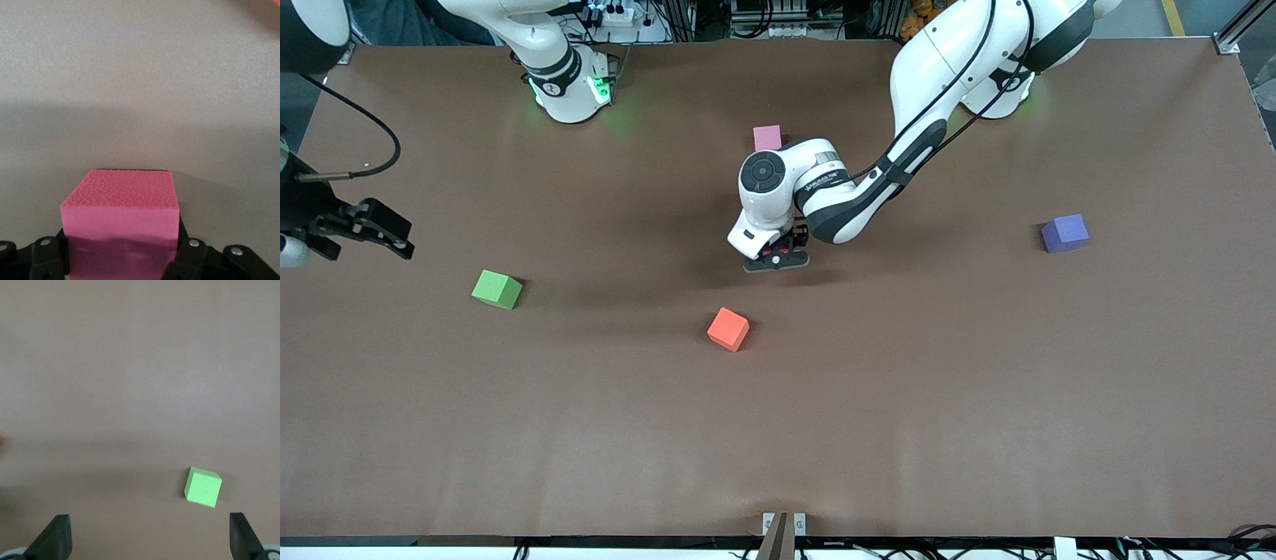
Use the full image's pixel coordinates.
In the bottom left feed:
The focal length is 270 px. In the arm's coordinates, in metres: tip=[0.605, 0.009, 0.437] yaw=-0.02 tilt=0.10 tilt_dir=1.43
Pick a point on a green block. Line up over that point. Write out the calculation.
Green block: pixel (202, 487)
Going straight down, the gripper lands at: (160, 442)
Gap right in the picture: about 0.086 m
Gap up in the picture: about -0.086 m
Picture right, in the arm's axes = (cos(yaw), sin(yaw)) = (cos(-0.02), sin(-0.02)) = (1.000, -0.020)
Picture up, in the arm's axes = (-sin(yaw), cos(yaw)) = (0.020, 1.000)
Move = gap right * picture right + gap up * picture up = 0.086 * (1.000, -0.020) + (-0.086) * (0.020, 1.000) = (0.084, -0.088) m
Goal = tip + move = (0.605, 0.009) + (0.084, -0.088) = (0.689, -0.079) m
Distance to move = sqrt(0.084^2 + (-0.088)^2) = 0.122 m
Lined up already (within 0.02 m)? 0.122 >= 0.02, so no
